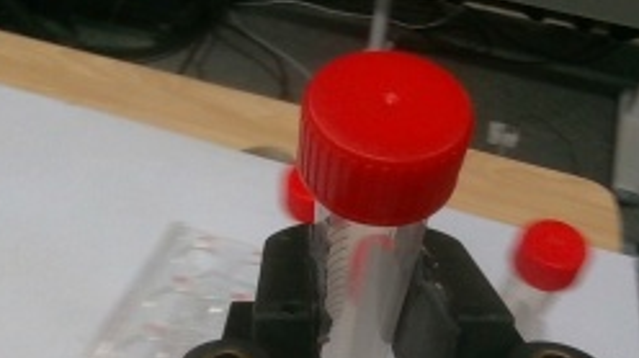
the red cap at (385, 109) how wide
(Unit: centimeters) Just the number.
1.6
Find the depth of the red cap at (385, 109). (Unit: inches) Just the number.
2.1
